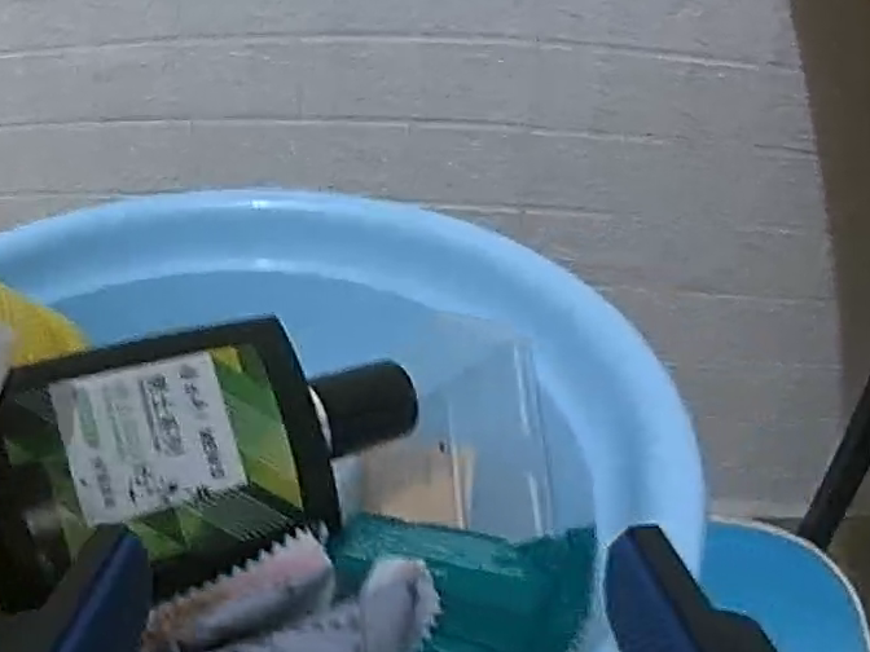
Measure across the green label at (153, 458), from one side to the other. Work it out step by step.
Real size ~ 4.5 cm
Opposite edges: (133, 364), (174, 555)
Apparent size = sqrt((174 - 133)**2 + (555 - 364)**2) = 195 px
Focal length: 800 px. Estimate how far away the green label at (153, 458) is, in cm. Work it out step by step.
Depth = focal length * real size / apparent size = 800 * 4.5 / 195 = 18.5 cm
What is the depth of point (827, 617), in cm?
23.4
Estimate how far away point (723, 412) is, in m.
0.789
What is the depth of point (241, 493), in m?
0.184
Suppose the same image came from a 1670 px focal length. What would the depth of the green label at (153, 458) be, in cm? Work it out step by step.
Depth = focal length * real size / apparent size = 1670 * 4.5 / 195 = 38.5 cm
